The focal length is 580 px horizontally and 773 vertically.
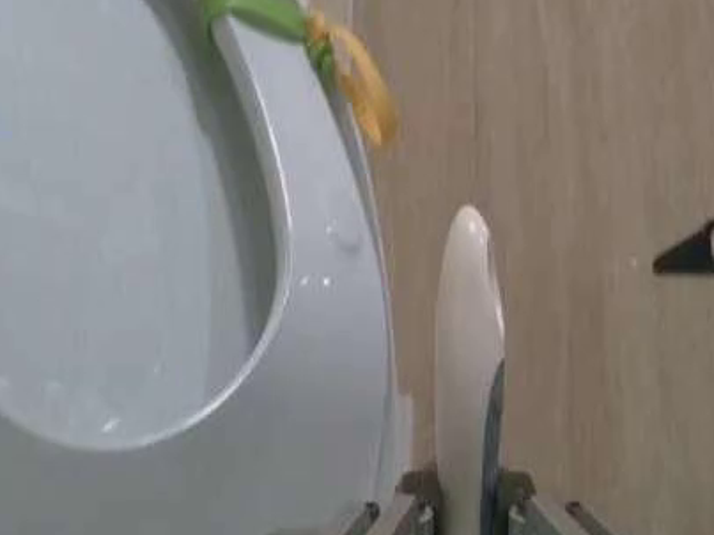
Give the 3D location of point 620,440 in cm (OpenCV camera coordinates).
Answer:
(26.9, 13.3, 55.3)

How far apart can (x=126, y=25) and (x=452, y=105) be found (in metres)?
0.492

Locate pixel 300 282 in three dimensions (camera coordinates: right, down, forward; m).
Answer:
(-0.035, 0.008, 0.367)

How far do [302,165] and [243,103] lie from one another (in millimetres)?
53

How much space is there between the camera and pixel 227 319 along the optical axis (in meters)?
0.394

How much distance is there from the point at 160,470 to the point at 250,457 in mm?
50

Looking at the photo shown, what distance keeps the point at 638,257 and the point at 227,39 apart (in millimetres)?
432

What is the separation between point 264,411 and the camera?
0.328m

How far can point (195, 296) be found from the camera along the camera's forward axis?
1.297 ft

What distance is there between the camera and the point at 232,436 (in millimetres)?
312

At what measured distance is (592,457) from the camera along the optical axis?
571mm

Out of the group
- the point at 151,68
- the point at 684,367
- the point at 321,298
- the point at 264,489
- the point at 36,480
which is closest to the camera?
the point at 36,480

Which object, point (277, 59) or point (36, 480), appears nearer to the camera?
point (36, 480)

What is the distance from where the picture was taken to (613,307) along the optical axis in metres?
0.588

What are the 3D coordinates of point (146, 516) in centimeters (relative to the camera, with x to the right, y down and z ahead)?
(-9.7, 8.7, 27.6)

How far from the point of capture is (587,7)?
0.693 m

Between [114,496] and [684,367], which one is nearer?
[114,496]

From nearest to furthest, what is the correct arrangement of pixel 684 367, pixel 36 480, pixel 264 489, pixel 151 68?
pixel 36 480 → pixel 264 489 → pixel 151 68 → pixel 684 367

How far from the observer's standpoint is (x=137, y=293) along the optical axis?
37.4 cm

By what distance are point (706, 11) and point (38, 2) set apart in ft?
1.990

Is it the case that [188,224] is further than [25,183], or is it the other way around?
[188,224]

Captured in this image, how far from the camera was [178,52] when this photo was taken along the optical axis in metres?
0.450

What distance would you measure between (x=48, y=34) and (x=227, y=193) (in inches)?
4.89
